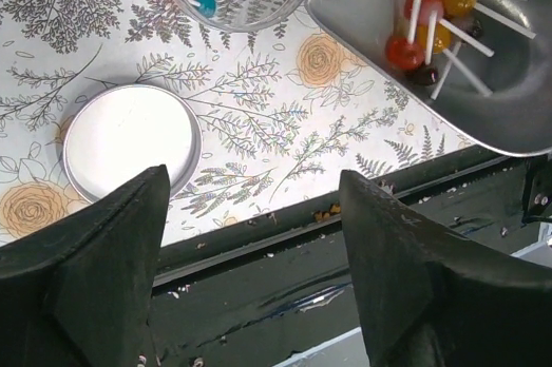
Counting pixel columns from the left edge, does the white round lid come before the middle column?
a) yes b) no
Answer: a
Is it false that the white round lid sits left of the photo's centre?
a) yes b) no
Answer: b
